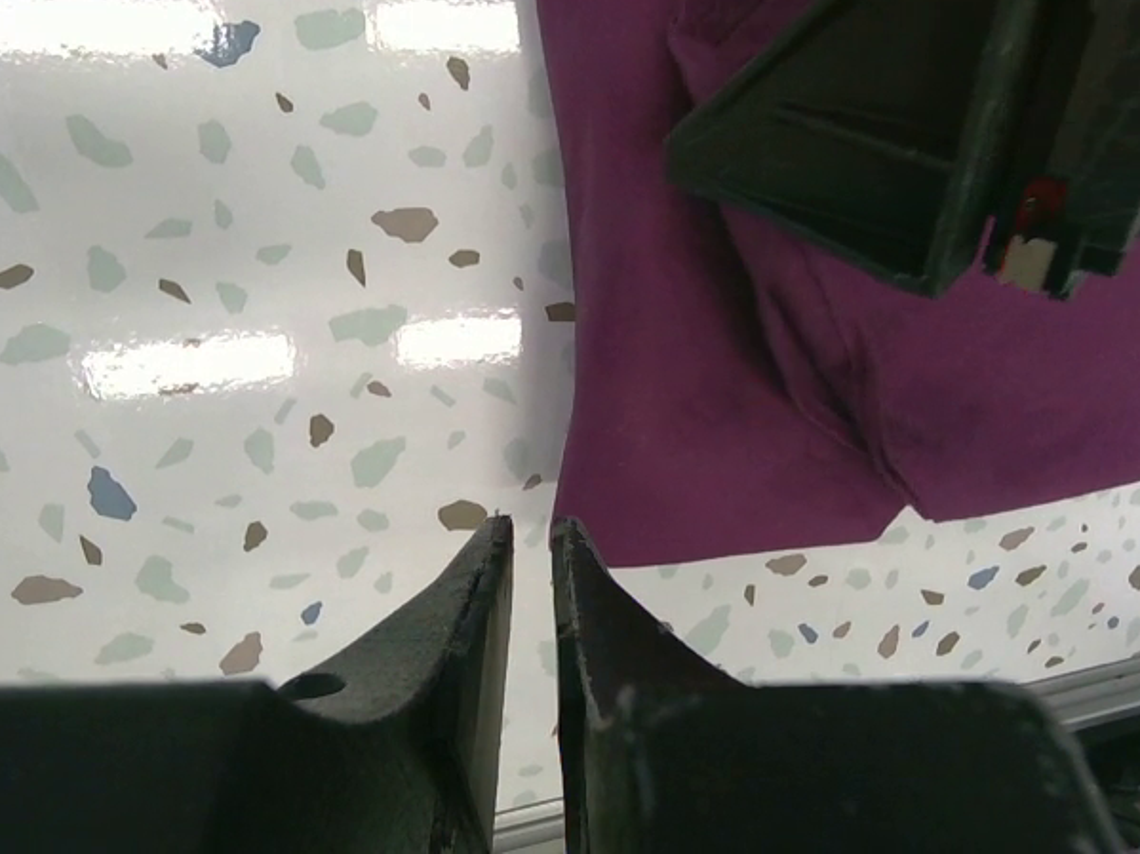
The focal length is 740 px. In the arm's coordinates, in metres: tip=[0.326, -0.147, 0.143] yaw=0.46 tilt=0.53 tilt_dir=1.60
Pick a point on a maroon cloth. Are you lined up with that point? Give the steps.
Maroon cloth: pixel (773, 398)
Where the gripper would land: (461, 344)
Gap right in the picture ≈ 0.094 m
Gap up in the picture ≈ -0.009 m
Picture right, in the arm's axes = (cos(yaw), sin(yaw)) = (cos(0.46), sin(0.46)) = (0.896, 0.444)
Picture up, in the arm's axes = (-sin(yaw), cos(yaw)) = (-0.444, 0.896)
Move = gap right × picture right + gap up × picture up = 0.094 × (0.896, 0.444) + (-0.009) × (-0.444, 0.896) = (0.088, 0.034) m
Goal = tip + move = (0.326, -0.147) + (0.088, 0.034) = (0.414, -0.113) m
Distance to move = √(0.088² + 0.034²) = 0.094 m
Lined up (within 0.02 m)? 0.094 ≥ 0.02, so no
